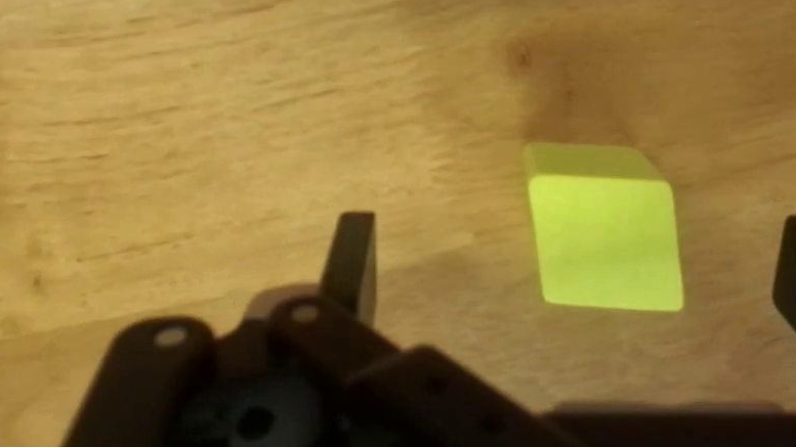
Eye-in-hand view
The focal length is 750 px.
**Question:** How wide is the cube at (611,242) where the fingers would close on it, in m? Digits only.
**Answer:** 0.03

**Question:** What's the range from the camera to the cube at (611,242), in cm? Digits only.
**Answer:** 15

